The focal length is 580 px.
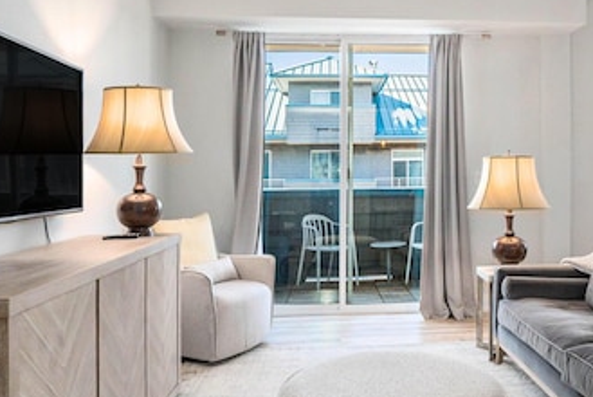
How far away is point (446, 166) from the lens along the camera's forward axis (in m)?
4.53

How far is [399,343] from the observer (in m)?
3.88

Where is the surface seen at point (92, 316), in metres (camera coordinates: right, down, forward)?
(-0.64, 0.38, 2.05)

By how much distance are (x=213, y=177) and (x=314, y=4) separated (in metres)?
1.55

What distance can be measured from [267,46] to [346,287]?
2.07 meters

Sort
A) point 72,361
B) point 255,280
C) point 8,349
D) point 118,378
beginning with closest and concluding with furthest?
point 8,349 → point 72,361 → point 118,378 → point 255,280

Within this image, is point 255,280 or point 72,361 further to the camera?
point 255,280

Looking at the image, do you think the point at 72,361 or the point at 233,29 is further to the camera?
the point at 233,29

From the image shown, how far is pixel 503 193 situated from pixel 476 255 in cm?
135

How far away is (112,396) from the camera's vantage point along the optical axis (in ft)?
7.27

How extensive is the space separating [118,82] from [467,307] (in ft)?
9.82

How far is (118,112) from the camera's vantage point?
9.70ft

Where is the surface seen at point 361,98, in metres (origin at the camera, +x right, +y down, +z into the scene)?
(0.55, -0.82, 4.76)

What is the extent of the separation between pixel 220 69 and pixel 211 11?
0.54 meters

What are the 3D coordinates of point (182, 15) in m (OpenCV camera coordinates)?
(-0.79, -1.32, 4.38)

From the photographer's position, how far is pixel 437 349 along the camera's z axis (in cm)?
368

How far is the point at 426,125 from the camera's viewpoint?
4.66 metres

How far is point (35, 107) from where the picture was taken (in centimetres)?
250

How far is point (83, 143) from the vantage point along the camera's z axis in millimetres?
3142

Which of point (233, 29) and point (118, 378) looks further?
point (233, 29)

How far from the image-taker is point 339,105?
15.6 feet

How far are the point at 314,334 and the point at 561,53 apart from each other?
9.76 ft

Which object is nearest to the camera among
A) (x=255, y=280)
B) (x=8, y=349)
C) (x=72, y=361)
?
(x=8, y=349)
